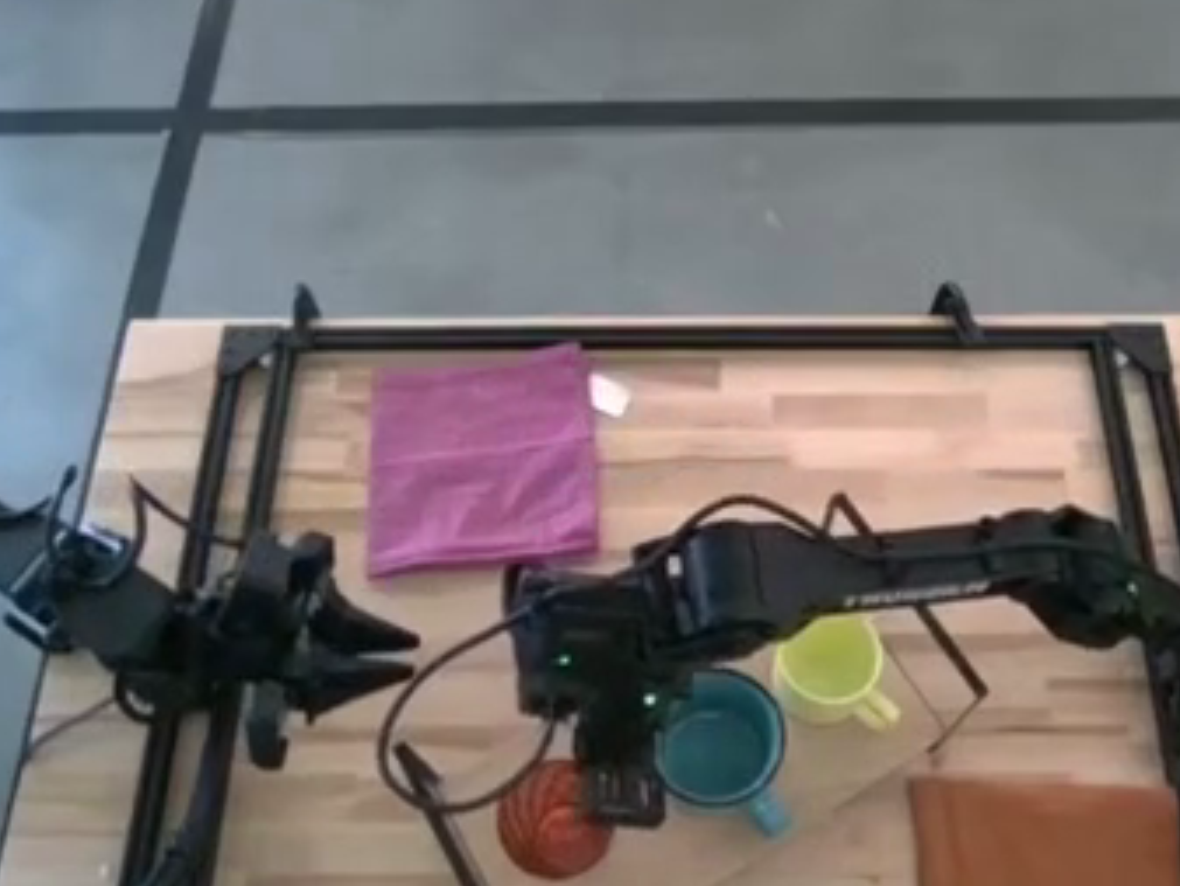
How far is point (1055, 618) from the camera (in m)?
0.702
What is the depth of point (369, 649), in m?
0.809
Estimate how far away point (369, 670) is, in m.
0.768
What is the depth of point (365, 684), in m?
0.773
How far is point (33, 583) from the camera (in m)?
0.741
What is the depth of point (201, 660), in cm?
74.7
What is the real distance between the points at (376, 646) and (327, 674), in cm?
6.1
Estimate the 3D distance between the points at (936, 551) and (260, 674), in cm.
45.4
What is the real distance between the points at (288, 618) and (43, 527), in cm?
17.4
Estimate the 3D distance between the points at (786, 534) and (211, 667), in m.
0.397
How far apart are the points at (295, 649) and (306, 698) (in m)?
0.046
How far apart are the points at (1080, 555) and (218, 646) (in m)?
0.571
